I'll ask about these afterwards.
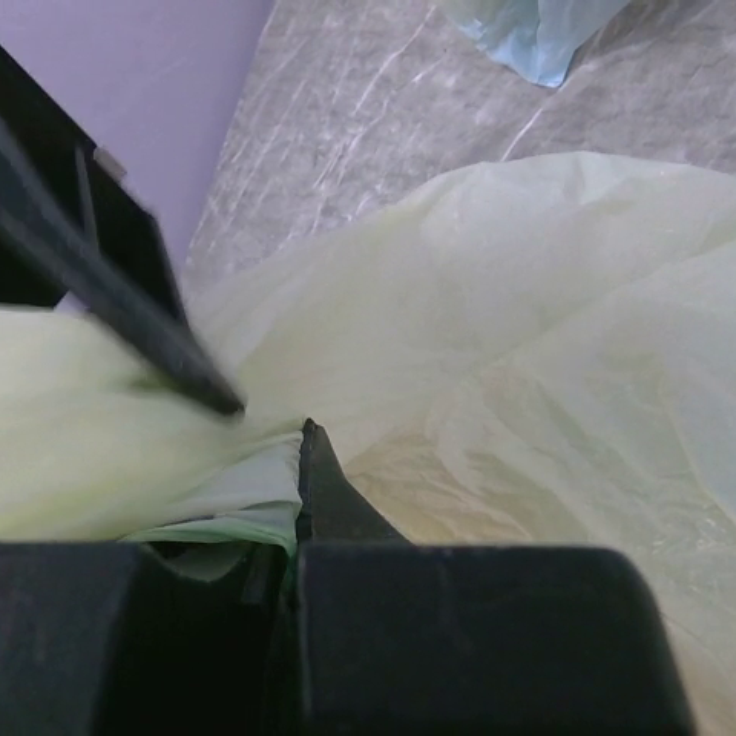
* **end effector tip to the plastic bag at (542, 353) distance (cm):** 11
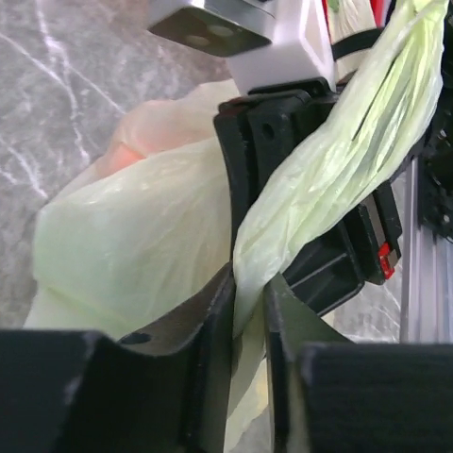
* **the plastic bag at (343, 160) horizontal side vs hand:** right
